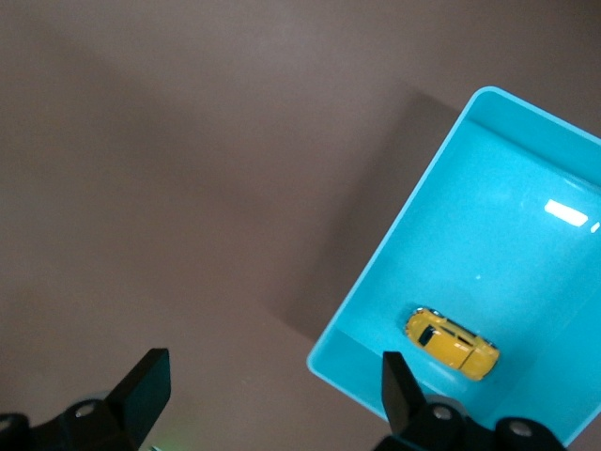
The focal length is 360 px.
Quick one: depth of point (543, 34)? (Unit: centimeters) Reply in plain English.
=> Somewhere near 36.4 centimetres.
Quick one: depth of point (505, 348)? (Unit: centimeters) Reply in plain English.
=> About 41.7 centimetres.
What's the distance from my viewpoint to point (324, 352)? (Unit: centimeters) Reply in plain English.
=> Maybe 41.1 centimetres.
